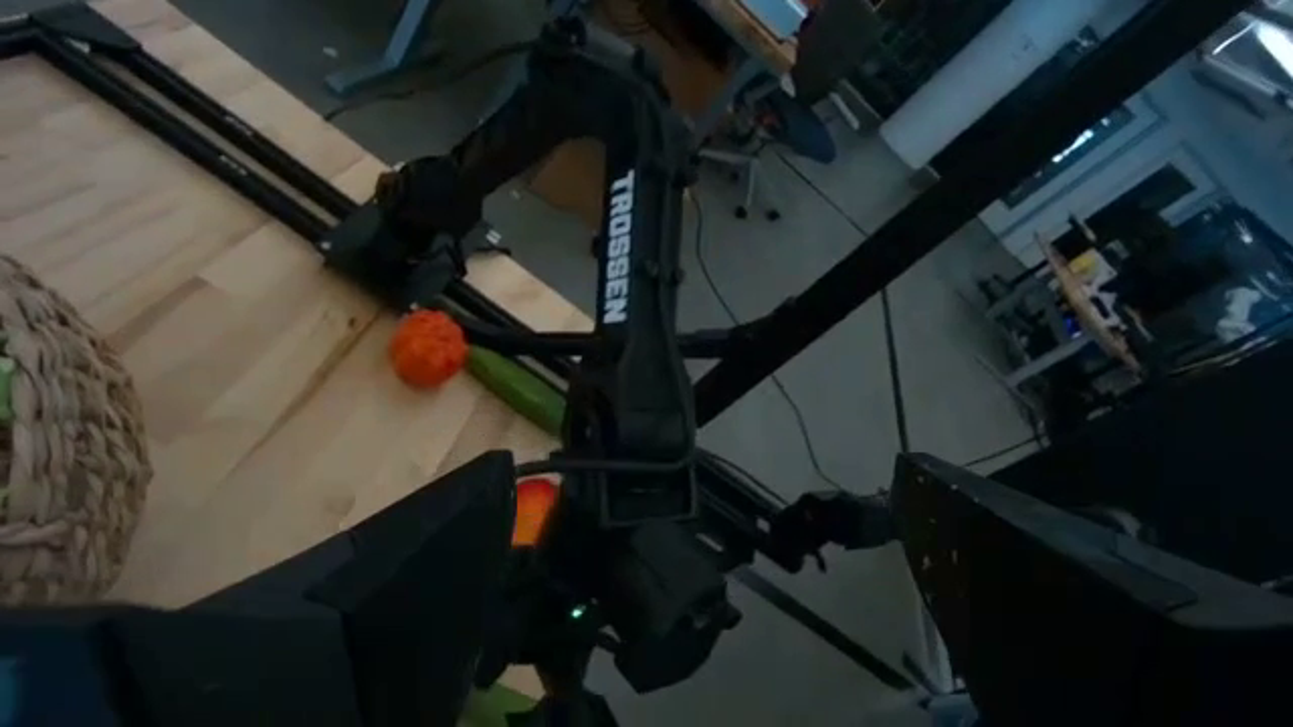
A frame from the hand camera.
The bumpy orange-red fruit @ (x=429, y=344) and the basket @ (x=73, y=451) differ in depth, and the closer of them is the basket.
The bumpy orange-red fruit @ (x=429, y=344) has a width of 8 cm.
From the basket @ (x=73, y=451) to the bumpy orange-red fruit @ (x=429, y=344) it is 36 cm.
